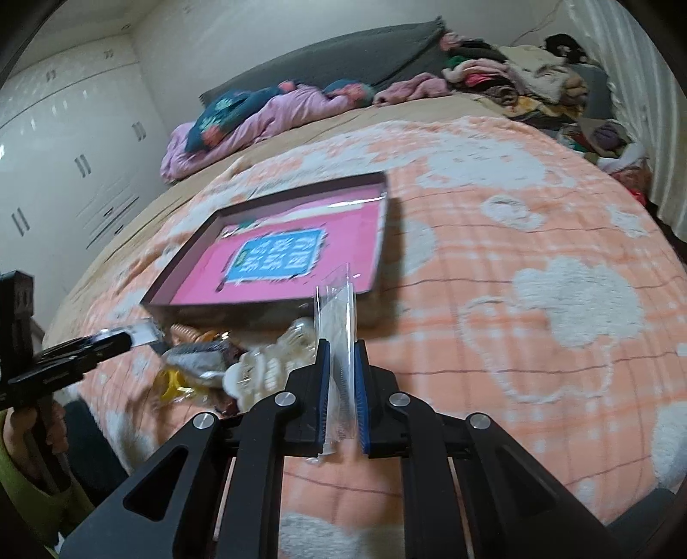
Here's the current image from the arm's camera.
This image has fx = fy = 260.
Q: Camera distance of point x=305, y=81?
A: about 158.9 centimeters
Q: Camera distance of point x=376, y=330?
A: about 20.3 centimeters
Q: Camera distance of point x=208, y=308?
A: about 22.7 centimeters
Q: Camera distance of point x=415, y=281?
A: about 22.2 centimeters
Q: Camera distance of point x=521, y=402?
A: about 12.2 centimeters
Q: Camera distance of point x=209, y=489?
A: about 4.3 centimeters
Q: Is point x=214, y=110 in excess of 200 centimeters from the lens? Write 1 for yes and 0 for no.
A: 0
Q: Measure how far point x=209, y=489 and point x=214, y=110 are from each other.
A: about 180.9 centimeters
